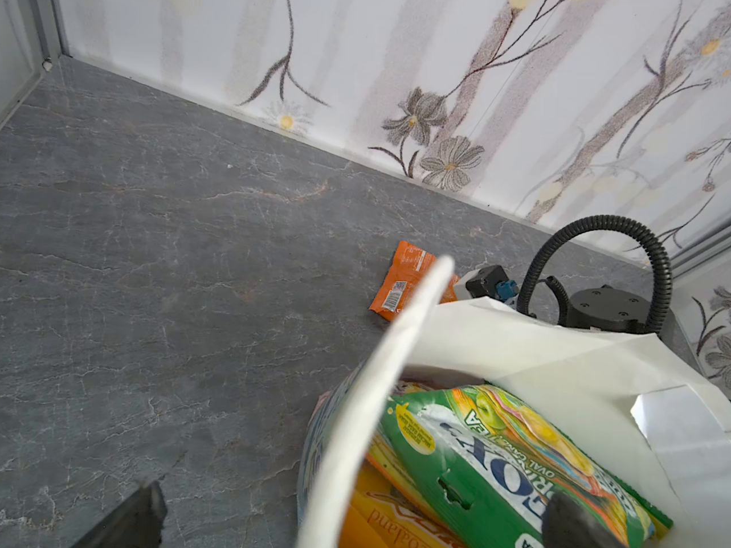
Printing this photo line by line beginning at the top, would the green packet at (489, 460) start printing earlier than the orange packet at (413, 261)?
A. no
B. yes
A. no
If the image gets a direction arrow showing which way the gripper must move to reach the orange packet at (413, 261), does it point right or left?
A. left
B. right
B. right
